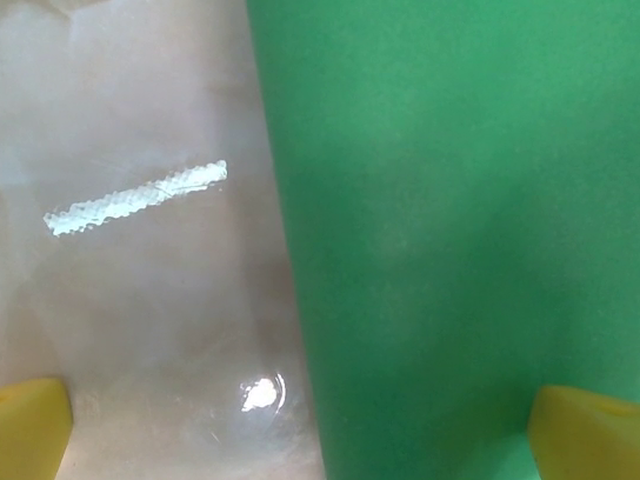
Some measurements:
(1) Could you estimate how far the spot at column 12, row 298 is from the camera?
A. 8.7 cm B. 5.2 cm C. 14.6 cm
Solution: A.
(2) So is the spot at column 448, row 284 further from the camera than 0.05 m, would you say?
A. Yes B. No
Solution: A.
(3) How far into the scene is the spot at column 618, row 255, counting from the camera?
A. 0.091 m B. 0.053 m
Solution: A.
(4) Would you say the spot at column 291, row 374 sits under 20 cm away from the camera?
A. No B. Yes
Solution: B.
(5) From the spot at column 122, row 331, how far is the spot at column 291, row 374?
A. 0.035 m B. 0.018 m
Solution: A.
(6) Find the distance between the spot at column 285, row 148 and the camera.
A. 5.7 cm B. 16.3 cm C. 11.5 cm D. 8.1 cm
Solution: D.
